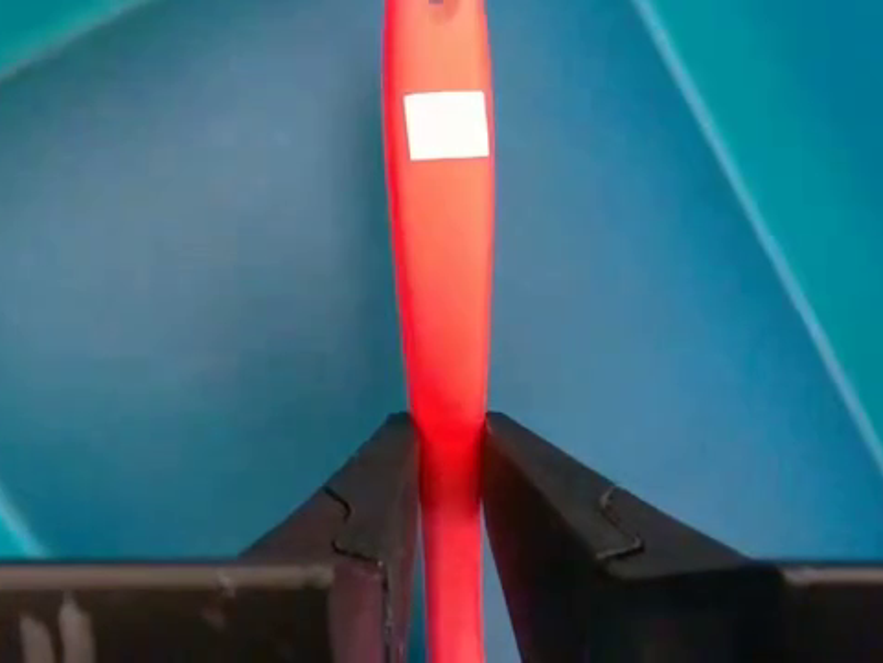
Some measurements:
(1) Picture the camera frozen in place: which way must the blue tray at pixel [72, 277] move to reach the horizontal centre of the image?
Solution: right
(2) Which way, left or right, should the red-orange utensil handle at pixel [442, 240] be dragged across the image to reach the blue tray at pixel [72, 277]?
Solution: left
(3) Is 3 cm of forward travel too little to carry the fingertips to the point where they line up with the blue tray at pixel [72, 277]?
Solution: Nope
